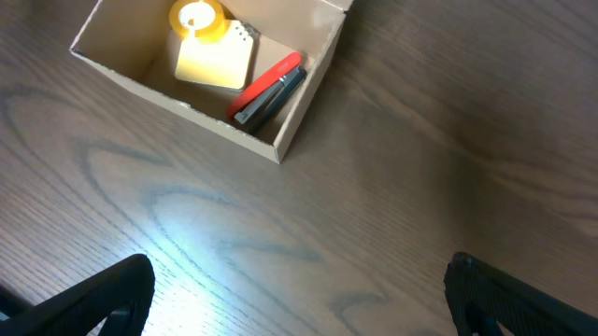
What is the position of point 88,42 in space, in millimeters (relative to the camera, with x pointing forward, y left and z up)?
(253, 175, 105)

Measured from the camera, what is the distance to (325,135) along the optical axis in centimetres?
34.5

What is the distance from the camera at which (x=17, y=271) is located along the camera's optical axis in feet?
1.045

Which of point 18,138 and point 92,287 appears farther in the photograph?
point 18,138

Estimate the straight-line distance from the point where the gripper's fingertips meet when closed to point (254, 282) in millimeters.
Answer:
250

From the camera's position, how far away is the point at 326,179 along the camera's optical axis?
0.339 m

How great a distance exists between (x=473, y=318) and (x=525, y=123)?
1.193 ft

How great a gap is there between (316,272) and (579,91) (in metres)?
0.380

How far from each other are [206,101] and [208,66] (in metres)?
0.038

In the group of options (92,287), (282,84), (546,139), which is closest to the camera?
(92,287)

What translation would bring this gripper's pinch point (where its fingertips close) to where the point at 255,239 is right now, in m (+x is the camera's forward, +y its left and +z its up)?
(0.234, 0.044, -0.044)

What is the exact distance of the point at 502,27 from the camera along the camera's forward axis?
1.206 feet

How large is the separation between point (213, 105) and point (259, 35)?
99 mm

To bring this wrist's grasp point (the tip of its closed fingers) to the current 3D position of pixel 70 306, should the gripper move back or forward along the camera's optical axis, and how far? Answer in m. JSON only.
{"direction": "back", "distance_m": 0.031}

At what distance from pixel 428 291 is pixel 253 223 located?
204mm

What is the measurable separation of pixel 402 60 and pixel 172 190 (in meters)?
0.305

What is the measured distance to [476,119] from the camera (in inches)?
13.88

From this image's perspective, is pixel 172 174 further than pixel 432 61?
No

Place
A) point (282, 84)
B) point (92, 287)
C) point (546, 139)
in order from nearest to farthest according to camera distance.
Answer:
point (92, 287) < point (282, 84) < point (546, 139)

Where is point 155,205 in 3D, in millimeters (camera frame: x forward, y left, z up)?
(330, 154, -43)

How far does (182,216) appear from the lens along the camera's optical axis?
33.0 centimetres

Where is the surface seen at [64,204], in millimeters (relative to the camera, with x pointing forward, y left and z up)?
(328, 252, -42)

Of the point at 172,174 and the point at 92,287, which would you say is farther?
the point at 172,174

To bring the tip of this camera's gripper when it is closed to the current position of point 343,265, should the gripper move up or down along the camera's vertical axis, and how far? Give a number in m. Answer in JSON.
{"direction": "down", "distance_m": 0.072}

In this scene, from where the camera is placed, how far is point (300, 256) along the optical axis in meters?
0.328

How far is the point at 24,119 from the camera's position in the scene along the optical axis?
33.7 cm

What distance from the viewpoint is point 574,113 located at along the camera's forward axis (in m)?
0.357
